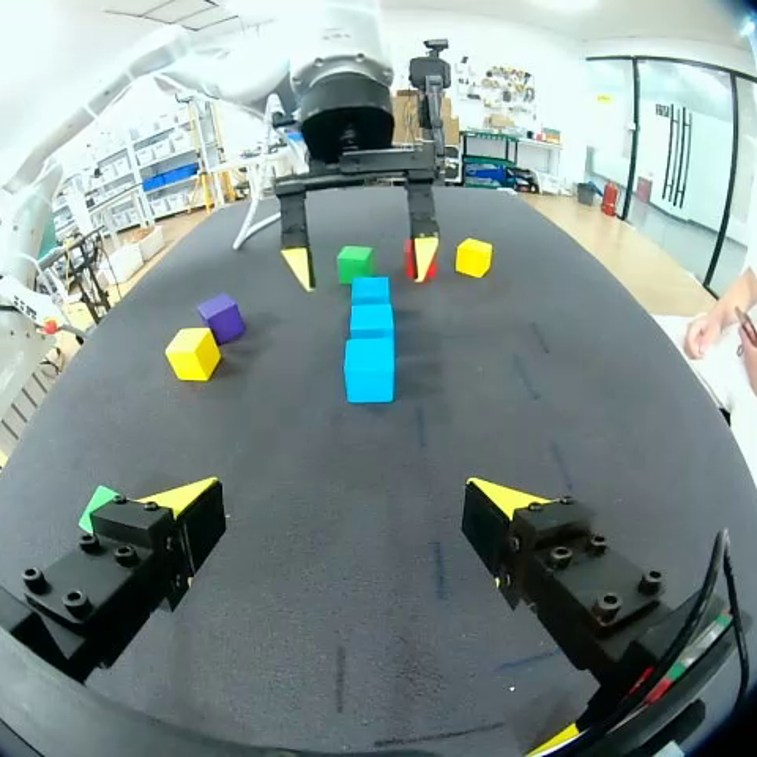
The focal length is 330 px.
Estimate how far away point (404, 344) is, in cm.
25.8
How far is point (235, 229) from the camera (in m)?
0.520
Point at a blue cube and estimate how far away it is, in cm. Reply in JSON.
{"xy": [368, 355], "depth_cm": 20.6}
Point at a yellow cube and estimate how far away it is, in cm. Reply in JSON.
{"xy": [193, 354], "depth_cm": 22.6}
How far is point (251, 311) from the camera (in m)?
0.313
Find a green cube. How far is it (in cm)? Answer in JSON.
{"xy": [354, 259], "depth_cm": 31.5}
